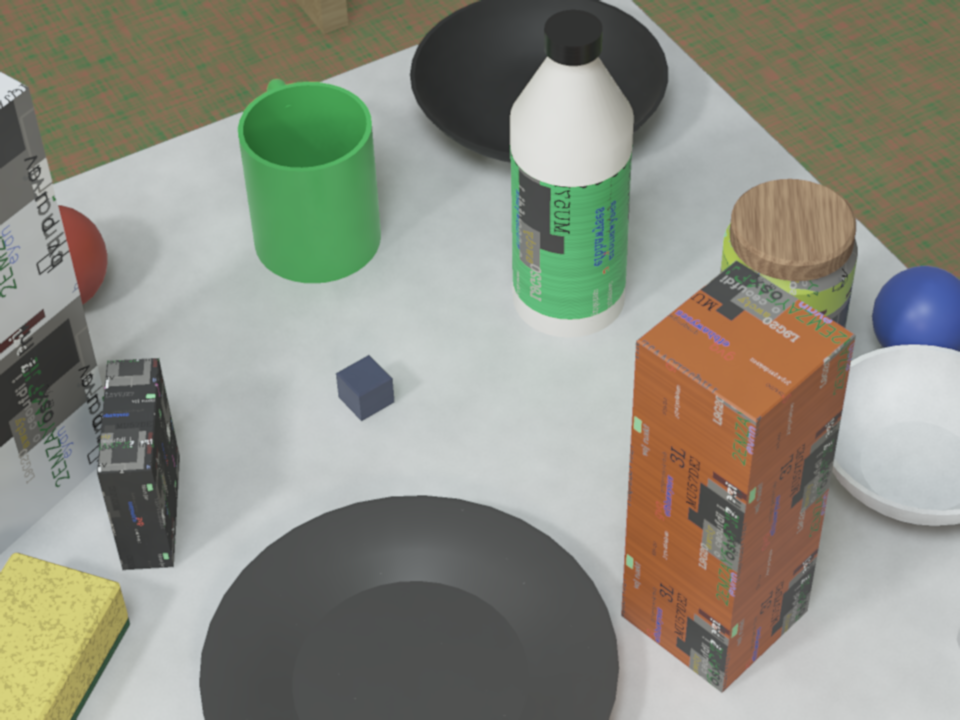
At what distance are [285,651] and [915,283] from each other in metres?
0.397

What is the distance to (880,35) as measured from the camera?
2.711 meters

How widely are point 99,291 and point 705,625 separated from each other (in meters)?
0.435

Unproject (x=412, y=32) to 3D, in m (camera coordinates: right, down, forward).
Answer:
(-0.093, -0.449, 2.737)

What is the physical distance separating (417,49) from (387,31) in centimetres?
149.3

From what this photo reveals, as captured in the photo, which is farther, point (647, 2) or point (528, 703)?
point (647, 2)

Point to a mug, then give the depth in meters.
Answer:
[316, 202], 1.135 meters

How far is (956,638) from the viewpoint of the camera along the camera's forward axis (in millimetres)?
1007

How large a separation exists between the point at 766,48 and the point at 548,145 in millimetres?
1715

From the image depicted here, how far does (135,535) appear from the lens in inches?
40.32

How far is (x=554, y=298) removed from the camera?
1128 mm

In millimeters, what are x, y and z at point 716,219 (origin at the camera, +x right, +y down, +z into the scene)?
(144, -85, 1213)

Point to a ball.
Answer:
[918,309]

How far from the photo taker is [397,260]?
1.195 m

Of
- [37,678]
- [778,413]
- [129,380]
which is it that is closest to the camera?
[778,413]

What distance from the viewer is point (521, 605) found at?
3.336 ft

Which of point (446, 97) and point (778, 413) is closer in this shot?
point (778, 413)

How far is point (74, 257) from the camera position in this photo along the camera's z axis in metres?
1.134

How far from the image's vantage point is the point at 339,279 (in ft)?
3.889
